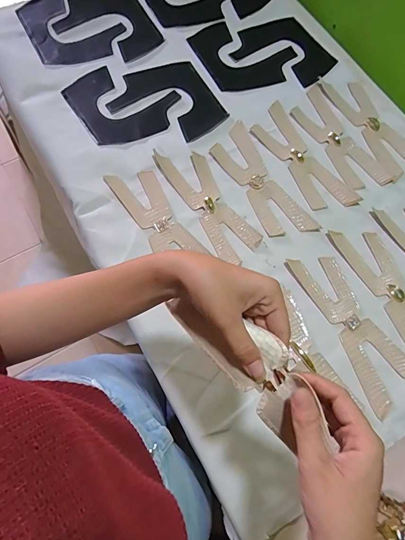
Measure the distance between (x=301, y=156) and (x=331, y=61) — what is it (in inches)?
9.32

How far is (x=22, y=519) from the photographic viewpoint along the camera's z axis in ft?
0.490

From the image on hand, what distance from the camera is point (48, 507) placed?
0.160 meters

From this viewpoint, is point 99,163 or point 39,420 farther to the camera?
point 99,163

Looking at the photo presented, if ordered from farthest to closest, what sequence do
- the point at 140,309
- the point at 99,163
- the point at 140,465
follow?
1. the point at 99,163
2. the point at 140,309
3. the point at 140,465

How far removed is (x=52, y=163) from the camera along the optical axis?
0.590 meters

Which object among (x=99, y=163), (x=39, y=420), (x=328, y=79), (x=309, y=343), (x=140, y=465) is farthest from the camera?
(x=328, y=79)

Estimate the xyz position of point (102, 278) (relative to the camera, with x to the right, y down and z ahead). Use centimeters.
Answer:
(-8.4, 0.7, 29.7)

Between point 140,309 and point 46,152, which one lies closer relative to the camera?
point 140,309

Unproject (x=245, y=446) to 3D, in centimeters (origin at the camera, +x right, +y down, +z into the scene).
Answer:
(5.4, 22.3, 44.6)

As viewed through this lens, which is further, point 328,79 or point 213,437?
point 328,79

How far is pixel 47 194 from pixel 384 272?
0.942 m

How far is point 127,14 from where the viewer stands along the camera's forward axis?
69.9 cm

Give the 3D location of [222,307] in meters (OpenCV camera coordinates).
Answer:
(0.016, 0.029, 0.279)

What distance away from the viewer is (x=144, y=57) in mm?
671

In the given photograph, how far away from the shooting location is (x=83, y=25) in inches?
27.06

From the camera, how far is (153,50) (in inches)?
26.60

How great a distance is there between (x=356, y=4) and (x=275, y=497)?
2.768ft

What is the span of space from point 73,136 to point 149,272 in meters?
0.422

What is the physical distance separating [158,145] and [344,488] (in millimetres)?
540

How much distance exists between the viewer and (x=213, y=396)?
1.542ft

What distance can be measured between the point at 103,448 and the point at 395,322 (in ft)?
1.477

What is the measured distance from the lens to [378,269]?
539 mm
